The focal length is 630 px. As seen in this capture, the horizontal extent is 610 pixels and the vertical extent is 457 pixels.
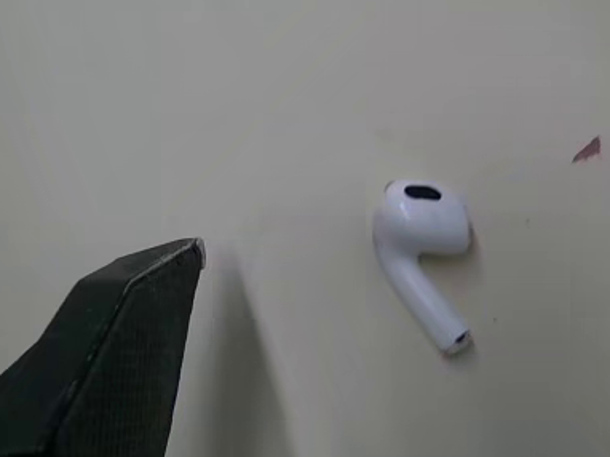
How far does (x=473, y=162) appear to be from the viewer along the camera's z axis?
11.1 cm

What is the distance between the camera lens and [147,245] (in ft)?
0.382

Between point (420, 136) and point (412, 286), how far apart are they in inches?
1.13

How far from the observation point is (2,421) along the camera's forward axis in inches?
2.46

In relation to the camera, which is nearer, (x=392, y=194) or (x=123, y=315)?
(x=123, y=315)

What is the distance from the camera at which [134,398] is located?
0.077m

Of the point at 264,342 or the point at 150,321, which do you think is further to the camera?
the point at 264,342

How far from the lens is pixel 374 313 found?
4.26 inches

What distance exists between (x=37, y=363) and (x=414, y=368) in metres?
0.060

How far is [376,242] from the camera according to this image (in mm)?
109

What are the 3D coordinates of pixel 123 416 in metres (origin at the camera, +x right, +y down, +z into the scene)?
(-0.020, 0.021, 0.074)

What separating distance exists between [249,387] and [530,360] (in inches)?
1.87

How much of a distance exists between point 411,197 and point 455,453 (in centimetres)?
4.3

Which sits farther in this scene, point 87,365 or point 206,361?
point 206,361

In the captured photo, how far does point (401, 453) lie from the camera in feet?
0.334

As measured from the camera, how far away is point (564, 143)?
0.362 feet

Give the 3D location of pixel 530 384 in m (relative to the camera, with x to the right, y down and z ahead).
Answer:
(0.037, 0.026, 0.101)

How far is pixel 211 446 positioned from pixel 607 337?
69 millimetres

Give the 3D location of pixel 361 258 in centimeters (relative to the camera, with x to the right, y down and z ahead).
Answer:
(1.0, 0.5, 11.1)

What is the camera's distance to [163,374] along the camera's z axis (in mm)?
87

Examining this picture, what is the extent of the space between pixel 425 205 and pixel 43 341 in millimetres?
61
